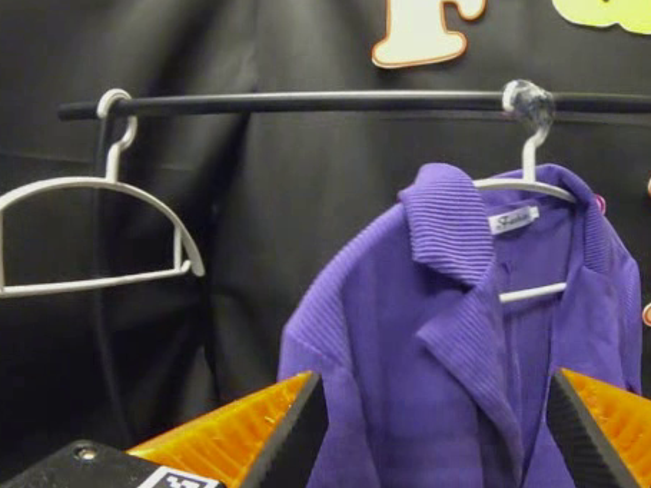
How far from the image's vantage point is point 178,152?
0.64 meters

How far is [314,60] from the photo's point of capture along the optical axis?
0.73 metres

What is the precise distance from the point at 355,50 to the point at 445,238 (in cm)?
60.6

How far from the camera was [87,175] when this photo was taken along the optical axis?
491 millimetres

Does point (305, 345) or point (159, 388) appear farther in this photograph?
point (159, 388)

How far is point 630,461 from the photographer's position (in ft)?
0.26

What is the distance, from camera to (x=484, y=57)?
2.108 ft

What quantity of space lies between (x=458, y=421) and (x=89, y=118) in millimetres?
393

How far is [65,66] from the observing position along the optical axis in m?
0.44

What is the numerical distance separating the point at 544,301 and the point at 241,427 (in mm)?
292

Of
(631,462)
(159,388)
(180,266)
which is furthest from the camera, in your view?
(159,388)

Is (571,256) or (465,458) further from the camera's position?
(571,256)

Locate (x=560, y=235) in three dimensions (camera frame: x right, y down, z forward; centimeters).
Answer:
(19.2, -0.3, 34.3)

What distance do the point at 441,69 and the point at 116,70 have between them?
0.49 metres

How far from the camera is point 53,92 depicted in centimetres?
43.4

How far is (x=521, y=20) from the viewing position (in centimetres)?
62.0

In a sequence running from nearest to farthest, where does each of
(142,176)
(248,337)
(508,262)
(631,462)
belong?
(631,462) < (508,262) < (142,176) < (248,337)

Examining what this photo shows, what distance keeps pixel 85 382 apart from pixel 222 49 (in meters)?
0.61

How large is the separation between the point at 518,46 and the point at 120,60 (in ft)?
1.99

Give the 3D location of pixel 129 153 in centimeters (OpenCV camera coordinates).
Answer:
(-27.0, -12.2, 56.9)

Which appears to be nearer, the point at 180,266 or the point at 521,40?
the point at 180,266

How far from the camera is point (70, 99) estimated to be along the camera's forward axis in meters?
0.46

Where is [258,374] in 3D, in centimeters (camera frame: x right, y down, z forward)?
(-12.5, 25.8, 76.9)
